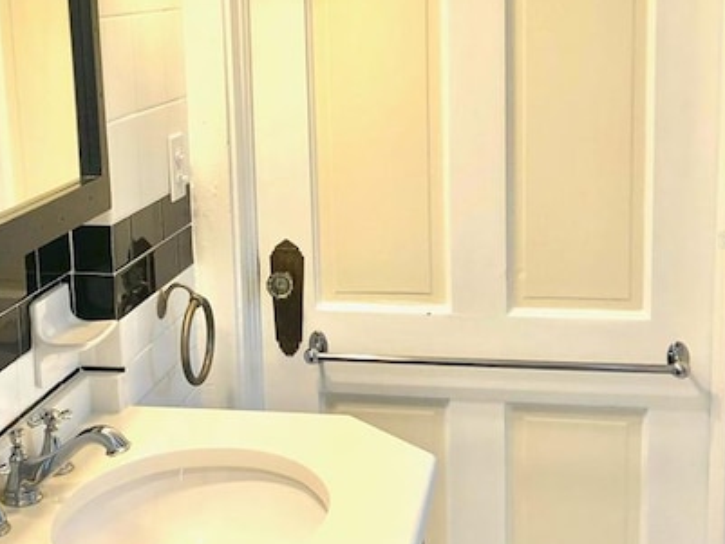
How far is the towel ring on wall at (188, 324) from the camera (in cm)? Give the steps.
Edges: (167, 285), (207, 379)
Real span ≈ 16.6 cm
Span in the image = √((207 - 167)² + (379 - 285)²) = 102 px
Focal length ≈ 1240 px
Distance = focal length × real span / span in the image = 1240 × 16.6 / 102 = 201.8 cm
